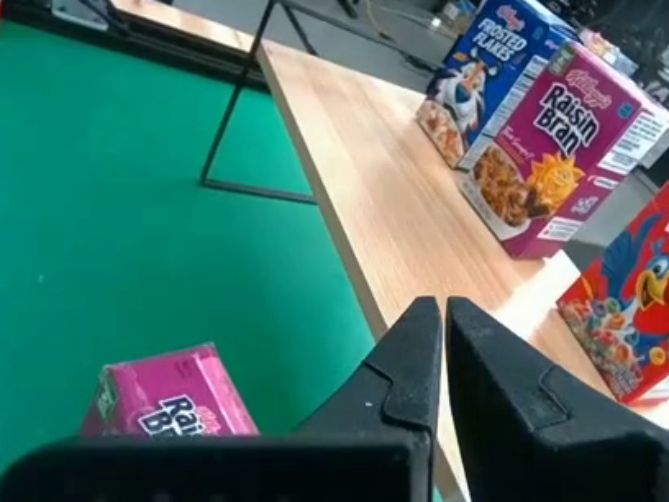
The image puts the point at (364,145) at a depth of 360 mm.
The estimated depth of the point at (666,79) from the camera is 2993 mm.
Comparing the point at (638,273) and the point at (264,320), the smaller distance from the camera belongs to the point at (638,273).
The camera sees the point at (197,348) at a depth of 216 mm.
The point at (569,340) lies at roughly 291 mm from the camera.
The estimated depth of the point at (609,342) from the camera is 276 mm.
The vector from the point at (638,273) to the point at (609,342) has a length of 41 mm.
